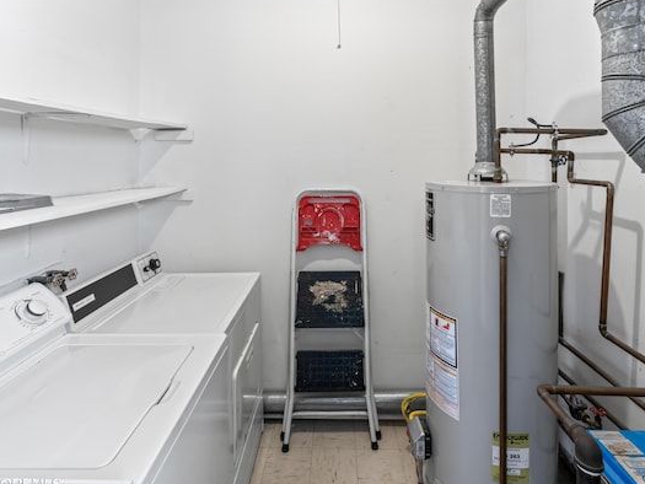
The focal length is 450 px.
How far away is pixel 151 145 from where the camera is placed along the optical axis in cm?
253

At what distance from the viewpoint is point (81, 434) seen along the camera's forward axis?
0.99 meters

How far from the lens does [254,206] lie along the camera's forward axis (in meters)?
2.54

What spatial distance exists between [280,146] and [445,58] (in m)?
1.03

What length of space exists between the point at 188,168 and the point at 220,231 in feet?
1.29

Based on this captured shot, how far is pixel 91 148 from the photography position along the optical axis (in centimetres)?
208

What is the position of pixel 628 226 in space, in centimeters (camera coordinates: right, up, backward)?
(115, 6, -164)

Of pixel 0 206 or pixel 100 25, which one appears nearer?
pixel 0 206

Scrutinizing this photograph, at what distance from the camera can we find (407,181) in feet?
8.19

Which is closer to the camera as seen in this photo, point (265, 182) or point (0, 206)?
point (0, 206)

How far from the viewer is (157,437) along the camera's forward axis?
967 mm

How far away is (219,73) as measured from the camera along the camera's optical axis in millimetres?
2491

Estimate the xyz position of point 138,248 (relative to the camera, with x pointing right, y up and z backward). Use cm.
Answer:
(-104, -4, -254)

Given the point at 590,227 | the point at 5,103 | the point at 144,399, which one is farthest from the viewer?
the point at 590,227

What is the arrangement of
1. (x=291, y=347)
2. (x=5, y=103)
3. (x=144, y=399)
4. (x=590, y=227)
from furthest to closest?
(x=291, y=347)
(x=590, y=227)
(x=5, y=103)
(x=144, y=399)

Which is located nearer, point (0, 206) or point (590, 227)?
point (0, 206)

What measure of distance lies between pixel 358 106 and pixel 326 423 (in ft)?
5.90

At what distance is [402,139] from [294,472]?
1810 mm

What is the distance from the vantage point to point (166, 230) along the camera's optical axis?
2577mm

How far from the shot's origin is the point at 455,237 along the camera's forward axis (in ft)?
5.08

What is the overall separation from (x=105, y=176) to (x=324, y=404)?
164 cm

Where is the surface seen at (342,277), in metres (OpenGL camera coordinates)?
(0.11, -0.20, -2.52)

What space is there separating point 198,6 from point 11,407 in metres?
2.18
